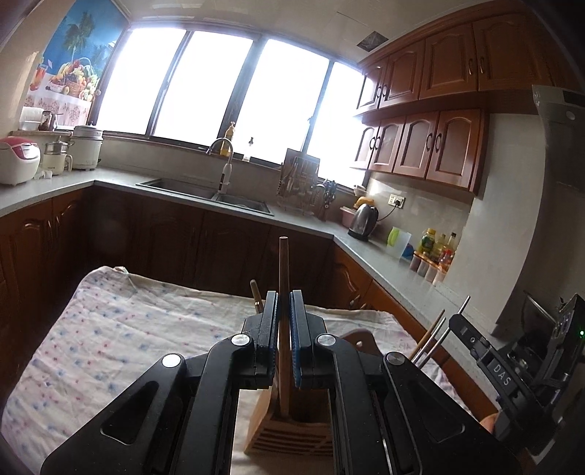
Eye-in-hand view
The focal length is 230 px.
Is it the spot at column 434, row 221 or the white flowered cloth at column 110, row 329 that's farther from the camera?
1: the spot at column 434, row 221
2: the white flowered cloth at column 110, row 329
=> 1
How far off is the spot at column 275, row 236 from whoever took this picture?
1: 2.2 ft
2: 3.9 ft
=> 2
Is the spot at column 284, row 309 or is the spot at column 353, row 117 the farther one from the camera?
1: the spot at column 353, row 117
2: the spot at column 284, row 309
=> 1
Which of the spot at column 242, row 98 and the spot at column 313, row 300 is at the greater distance from the camera?
1: the spot at column 242, row 98
2: the spot at column 313, row 300
=> 1
How far off is the spot at column 244, row 61 from whoever took this picture?
1: 8.3 ft
2: 2.8 ft
3: 4.8 ft
4: 14.4 ft
=> 3
Find the real distance, not the image one, between the white flowered cloth at column 110, row 329 and the spot at column 353, row 117.
1: 14.3 ft
2: 65.9 ft
3: 6.6 ft
4: 30.7 ft
=> 3
